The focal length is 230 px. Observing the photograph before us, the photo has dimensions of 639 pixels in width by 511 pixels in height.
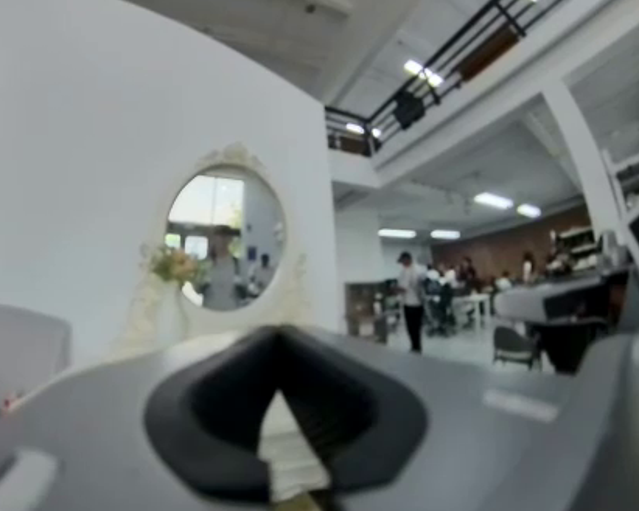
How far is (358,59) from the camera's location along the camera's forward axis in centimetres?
345.1

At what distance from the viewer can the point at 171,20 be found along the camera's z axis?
2.372ft

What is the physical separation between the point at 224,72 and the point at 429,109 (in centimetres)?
282.9

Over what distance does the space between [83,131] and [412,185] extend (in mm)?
4066

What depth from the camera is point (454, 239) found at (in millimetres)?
6853

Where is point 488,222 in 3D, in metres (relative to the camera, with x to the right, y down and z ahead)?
(4.676, -0.721, 5.935)

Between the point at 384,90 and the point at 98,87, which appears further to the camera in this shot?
the point at 384,90

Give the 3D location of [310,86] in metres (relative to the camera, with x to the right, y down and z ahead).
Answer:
(-0.083, -4.191, 4.913)

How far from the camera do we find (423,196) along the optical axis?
3.866 meters

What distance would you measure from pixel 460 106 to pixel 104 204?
296.0 centimetres

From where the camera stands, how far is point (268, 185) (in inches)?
35.13

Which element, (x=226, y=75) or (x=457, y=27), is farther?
(x=457, y=27)

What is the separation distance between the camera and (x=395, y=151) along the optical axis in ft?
9.558

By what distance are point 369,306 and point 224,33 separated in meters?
6.017

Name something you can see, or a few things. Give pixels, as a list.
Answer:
- mirror (223, 260)

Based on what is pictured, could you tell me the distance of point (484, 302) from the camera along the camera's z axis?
5.075 meters

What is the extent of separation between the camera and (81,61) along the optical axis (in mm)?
496

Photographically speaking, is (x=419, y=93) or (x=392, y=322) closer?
(x=419, y=93)
